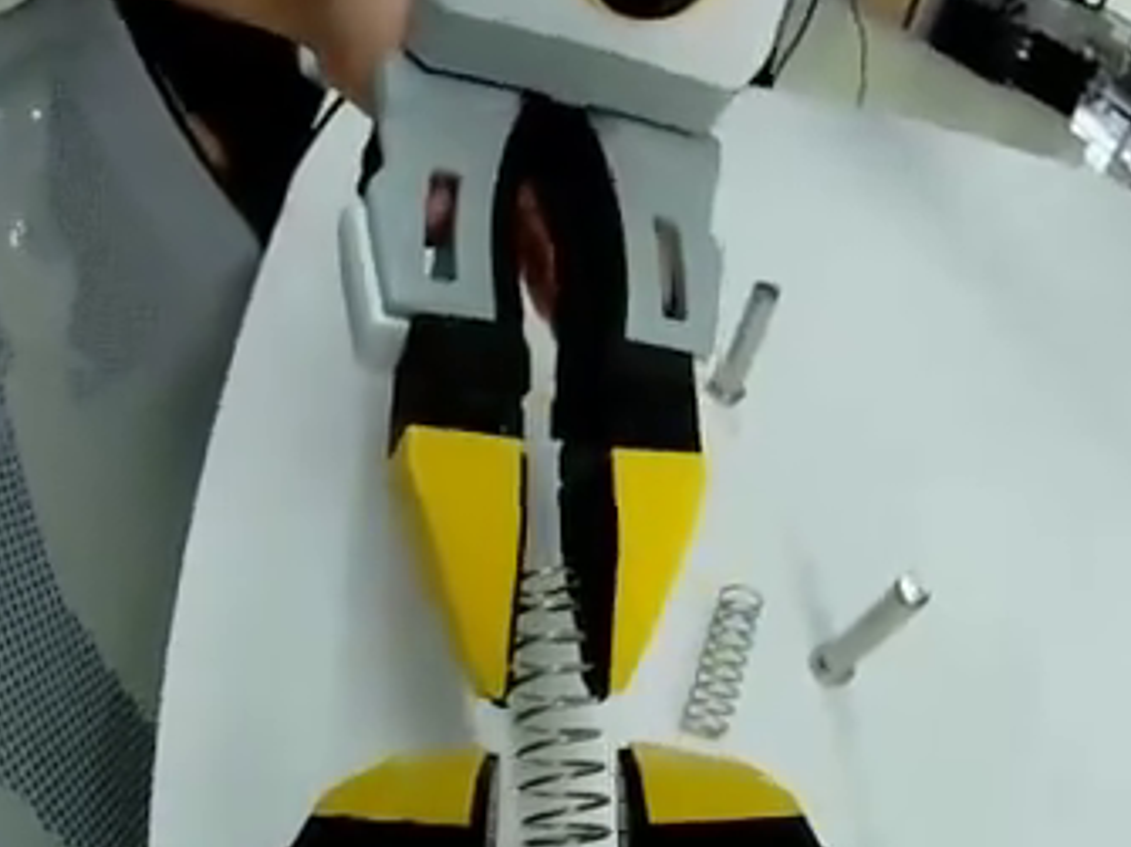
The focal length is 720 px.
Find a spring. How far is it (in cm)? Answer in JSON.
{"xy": [558, 757], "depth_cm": 12.0}
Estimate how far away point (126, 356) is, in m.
0.256
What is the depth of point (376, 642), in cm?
21.7
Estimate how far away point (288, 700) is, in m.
0.201
